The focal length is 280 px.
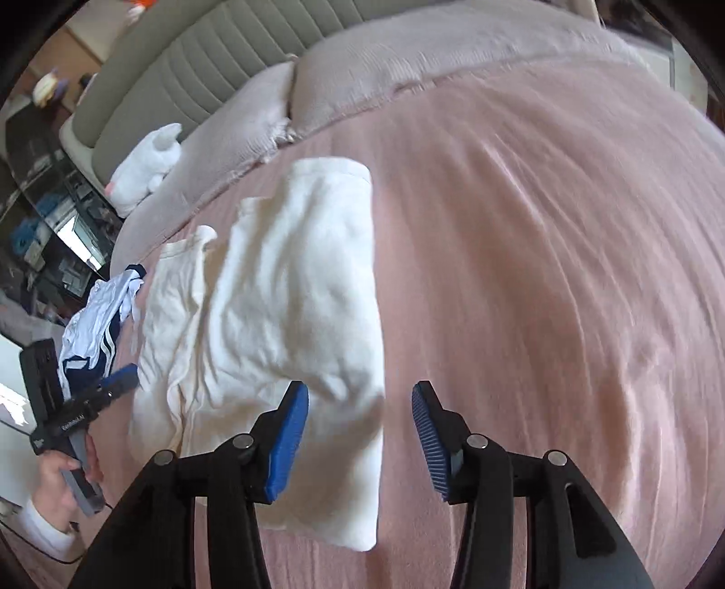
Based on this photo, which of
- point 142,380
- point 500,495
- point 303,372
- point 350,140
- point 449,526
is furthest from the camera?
point 350,140

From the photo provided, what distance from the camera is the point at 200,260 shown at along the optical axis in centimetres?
21.1

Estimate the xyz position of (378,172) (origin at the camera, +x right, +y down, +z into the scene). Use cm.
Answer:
(1.4, -12.3, 22.2)

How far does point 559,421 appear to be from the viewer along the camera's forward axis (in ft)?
0.31

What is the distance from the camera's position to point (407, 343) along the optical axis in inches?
5.79

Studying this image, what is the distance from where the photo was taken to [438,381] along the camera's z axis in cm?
13.1

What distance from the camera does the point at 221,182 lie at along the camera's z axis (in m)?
0.37

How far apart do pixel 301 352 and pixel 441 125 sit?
24.0cm

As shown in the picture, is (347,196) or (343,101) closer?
(347,196)

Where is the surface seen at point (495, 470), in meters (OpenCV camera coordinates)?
(0.036, 0.042, 0.061)

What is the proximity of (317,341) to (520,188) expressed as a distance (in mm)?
160

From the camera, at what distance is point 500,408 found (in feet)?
0.37

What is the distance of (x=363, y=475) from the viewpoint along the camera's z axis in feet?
0.38

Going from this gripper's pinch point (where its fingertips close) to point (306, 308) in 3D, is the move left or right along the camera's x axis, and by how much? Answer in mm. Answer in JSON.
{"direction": "left", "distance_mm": 32}

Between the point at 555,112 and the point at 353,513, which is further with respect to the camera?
the point at 555,112

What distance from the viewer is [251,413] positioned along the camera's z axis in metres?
0.15

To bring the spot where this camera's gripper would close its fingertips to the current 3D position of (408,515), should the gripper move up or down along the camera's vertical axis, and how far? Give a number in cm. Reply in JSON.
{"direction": "down", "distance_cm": 6.0}

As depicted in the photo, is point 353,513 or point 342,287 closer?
point 353,513

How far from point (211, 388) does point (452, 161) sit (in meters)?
0.24

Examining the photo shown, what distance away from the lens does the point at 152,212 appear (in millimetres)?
469

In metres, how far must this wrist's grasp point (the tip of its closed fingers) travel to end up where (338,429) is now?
0.02

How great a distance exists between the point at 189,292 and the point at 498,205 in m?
0.25

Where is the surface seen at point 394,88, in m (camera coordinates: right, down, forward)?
(0.042, -0.298, 0.278)

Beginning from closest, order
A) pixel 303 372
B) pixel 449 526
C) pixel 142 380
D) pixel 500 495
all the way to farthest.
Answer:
1. pixel 500 495
2. pixel 449 526
3. pixel 303 372
4. pixel 142 380

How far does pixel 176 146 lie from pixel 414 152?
695 mm

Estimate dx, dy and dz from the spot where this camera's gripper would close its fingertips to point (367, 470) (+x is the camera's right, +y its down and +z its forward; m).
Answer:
(0.001, 0.037, -0.011)

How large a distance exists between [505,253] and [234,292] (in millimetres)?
178
